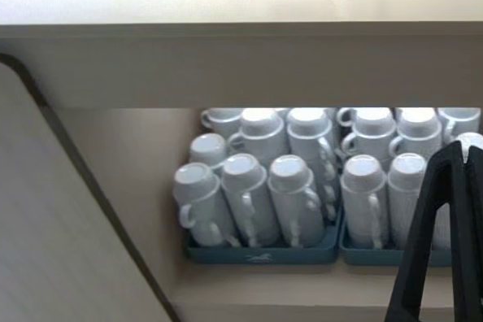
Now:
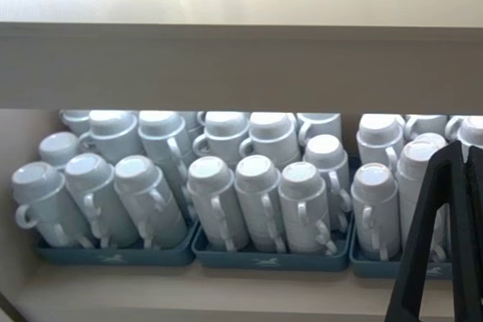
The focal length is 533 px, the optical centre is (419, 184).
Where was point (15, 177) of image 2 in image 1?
[178, 177]
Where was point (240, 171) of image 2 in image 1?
[396, 168]
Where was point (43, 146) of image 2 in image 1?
[194, 147]
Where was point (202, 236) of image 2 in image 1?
[346, 234]
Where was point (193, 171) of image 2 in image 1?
[350, 169]
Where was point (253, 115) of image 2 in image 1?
[404, 113]
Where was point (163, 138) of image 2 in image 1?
[314, 138]
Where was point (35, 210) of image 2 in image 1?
[194, 209]
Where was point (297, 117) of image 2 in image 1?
[440, 115]
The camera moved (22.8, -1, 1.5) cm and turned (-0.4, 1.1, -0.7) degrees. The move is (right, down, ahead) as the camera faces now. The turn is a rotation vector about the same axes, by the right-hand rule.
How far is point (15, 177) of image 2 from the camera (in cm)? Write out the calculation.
Same point in image 1: (178, 177)
Lens distortion: small
Without the rotation = (178, 177) rotated by (0.4, -1.1, 0.7) degrees = (166, 170)
Shift in x = 166 − 15 = 151 px
Pixels from centre = 166 − 419 = -253 px
Depth = (focal length × move right − pixels from centre × move ahead) ÷ shift = (533 × 22.8 − (-253) × 1.5) ÷ 151 = (12152.4 − (-379.5)) ÷ 151 = 12531.9 ÷ 151 = 83.0 cm
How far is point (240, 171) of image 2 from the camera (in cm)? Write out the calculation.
Same point in image 1: (396, 168)
Lens distortion: small
Without the rotation = (396, 168) rotated by (0.4, -1.1, 0.7) degrees = (386, 164)
Shift in x = 386 − 240 = 146 px
Pixels from centre = 386 − 419 = -33 px
Depth = (focal length × move right − pixels from centre × move ahead) ÷ shift = (533 × 22.8 − (-33) × 1.5) ÷ 146 = (12152.4 − (-49.5)) ÷ 146 = 12201.9 ÷ 146 = 83.6 cm
